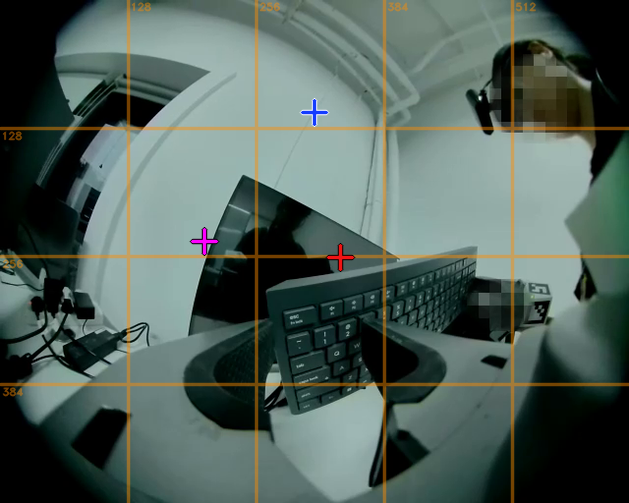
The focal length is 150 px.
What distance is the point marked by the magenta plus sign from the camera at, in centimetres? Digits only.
40.2

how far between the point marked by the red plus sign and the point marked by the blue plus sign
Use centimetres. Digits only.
89.6

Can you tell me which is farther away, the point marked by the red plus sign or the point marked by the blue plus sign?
point marked by the blue plus sign

